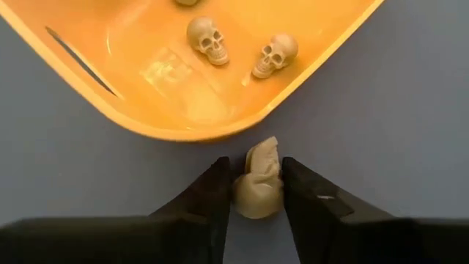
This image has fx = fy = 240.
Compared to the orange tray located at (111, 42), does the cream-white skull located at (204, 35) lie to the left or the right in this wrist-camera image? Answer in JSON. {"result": "right"}
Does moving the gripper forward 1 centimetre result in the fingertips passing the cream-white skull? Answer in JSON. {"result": false}
